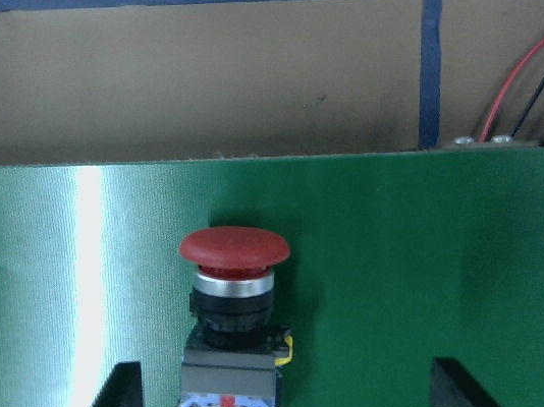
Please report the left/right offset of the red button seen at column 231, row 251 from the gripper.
Something like 18 mm to the left.
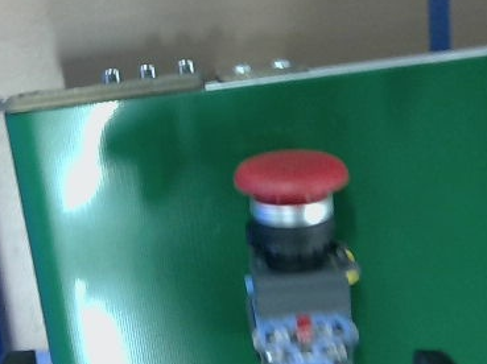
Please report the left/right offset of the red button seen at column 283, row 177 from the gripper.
Something like 24 mm to the right.
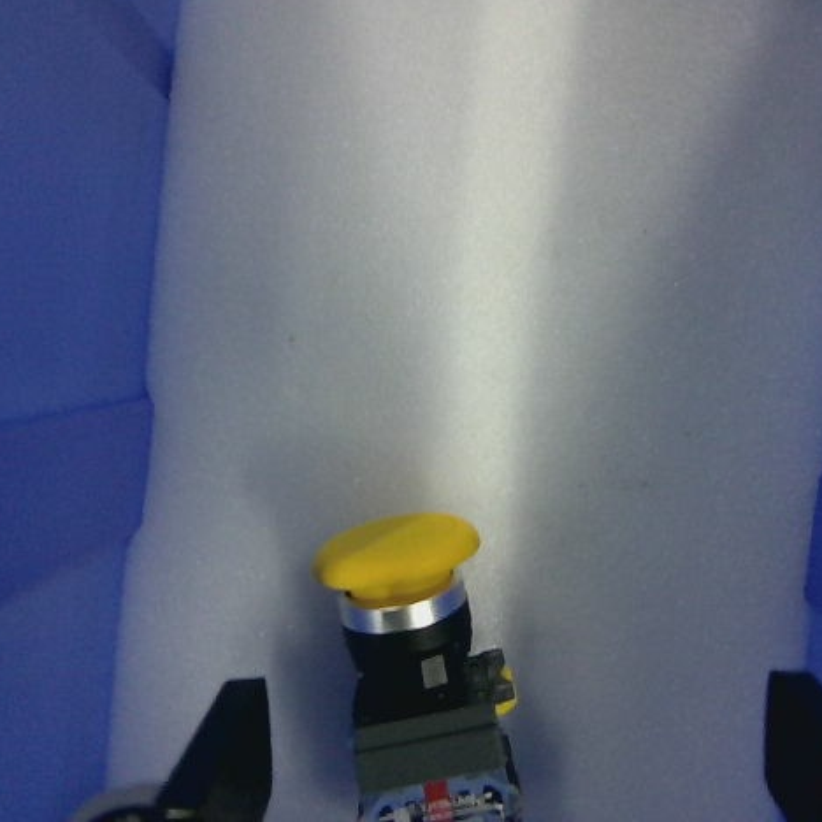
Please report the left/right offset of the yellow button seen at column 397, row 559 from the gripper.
Something like 24 mm to the left.
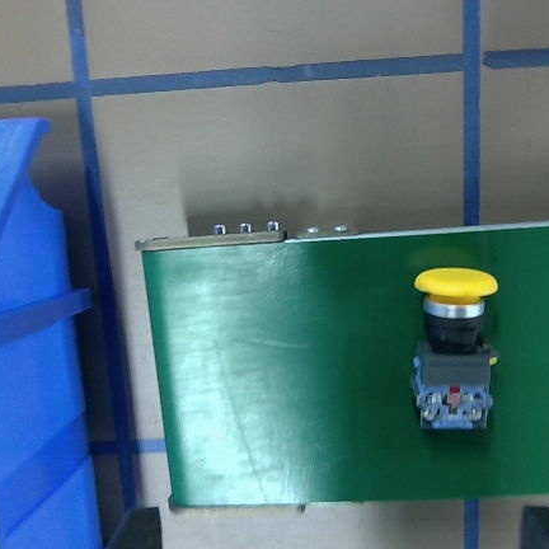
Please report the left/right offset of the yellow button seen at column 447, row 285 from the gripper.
Something like 61 mm to the right.
